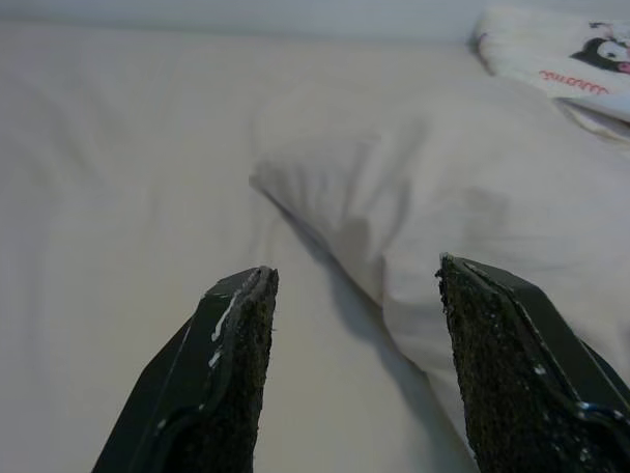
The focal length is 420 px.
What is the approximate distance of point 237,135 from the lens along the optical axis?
0.587 meters

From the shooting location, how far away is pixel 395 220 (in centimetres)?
34.4

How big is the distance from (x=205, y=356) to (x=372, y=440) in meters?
0.312

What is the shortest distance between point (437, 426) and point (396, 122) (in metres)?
0.273

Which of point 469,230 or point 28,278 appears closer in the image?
point 469,230

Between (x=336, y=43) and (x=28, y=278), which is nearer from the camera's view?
(x=28, y=278)

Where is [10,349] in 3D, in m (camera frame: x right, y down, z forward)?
(-0.252, 0.093, 0.351)

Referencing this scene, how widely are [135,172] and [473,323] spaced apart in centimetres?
49.8

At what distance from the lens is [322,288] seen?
426 millimetres

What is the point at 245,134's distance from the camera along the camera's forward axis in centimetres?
59.2

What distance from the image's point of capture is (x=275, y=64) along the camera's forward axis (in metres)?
0.795

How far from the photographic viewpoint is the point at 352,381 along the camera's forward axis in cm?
36.7

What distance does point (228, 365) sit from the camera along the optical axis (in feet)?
0.223

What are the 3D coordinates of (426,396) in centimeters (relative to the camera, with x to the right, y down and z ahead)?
(9.6, 13.8, 36.1)

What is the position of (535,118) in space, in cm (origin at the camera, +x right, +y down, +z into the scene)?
(21.9, -11.7, 41.5)

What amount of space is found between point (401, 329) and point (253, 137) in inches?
14.23

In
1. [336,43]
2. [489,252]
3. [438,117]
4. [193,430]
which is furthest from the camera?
[336,43]

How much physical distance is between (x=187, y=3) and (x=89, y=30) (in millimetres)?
196

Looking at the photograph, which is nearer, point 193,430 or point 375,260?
point 193,430

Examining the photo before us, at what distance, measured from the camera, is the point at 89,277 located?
0.405 m

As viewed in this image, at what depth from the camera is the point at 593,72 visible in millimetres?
799

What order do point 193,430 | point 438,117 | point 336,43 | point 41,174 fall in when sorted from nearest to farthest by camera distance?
point 193,430
point 438,117
point 41,174
point 336,43

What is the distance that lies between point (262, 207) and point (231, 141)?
0.136 meters
